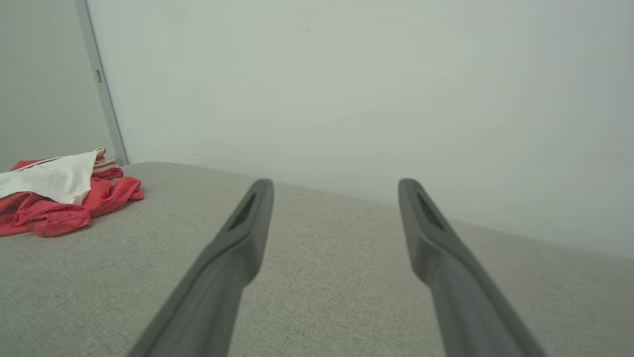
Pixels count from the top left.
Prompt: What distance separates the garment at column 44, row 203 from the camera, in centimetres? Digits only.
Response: 41.0

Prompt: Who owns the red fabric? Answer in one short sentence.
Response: I can't tell from the photo who owns the red fabric.

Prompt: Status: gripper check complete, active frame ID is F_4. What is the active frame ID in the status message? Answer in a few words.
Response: F_4

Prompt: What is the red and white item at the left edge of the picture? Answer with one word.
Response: Cloth

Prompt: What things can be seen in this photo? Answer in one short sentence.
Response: Red and white cloth, a grey speckled surface, pale walls and two grey gripper fingers are in view.

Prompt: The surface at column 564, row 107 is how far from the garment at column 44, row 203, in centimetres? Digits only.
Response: 75.0

